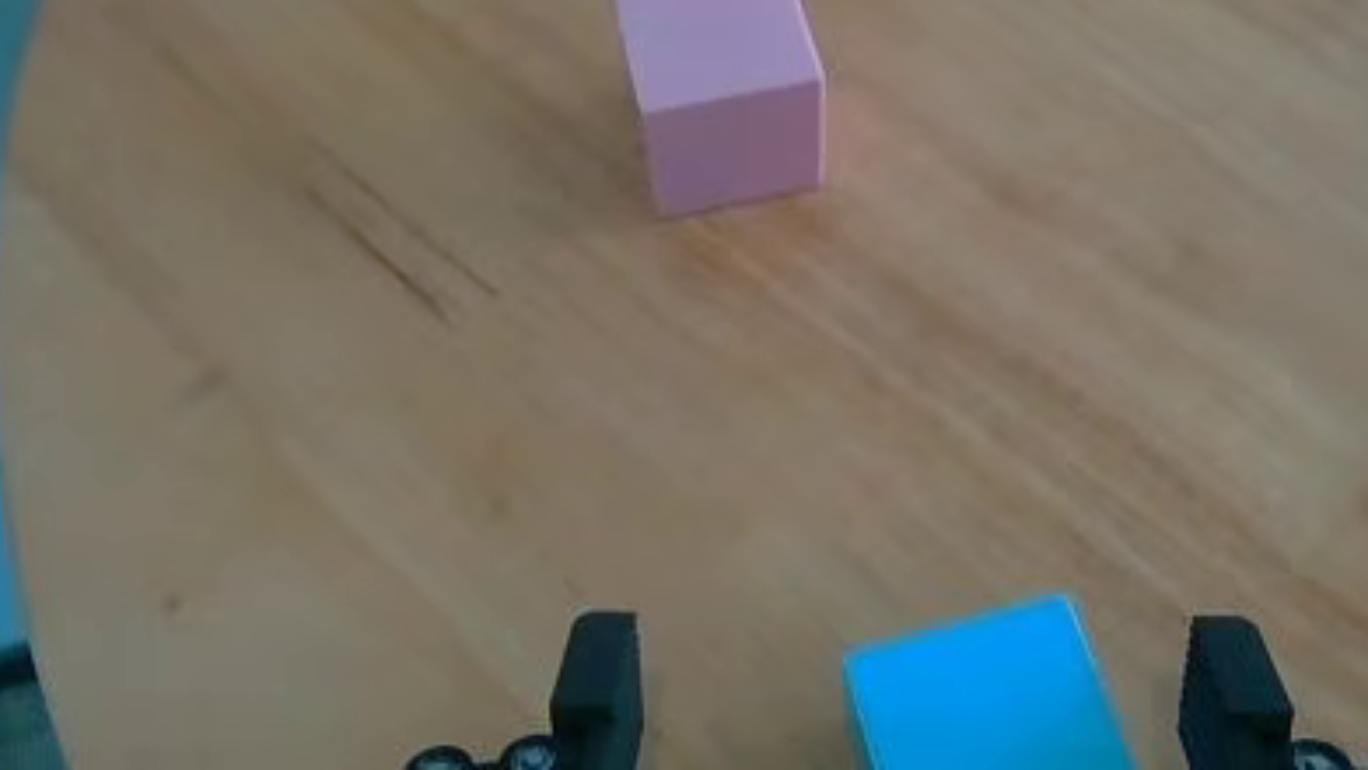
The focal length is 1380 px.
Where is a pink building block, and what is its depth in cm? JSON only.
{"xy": [729, 85], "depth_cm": 21.9}
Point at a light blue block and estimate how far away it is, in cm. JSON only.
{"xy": [1002, 764], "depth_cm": 16.4}
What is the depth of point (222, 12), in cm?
26.7
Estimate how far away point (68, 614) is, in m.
0.205
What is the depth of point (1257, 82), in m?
0.257
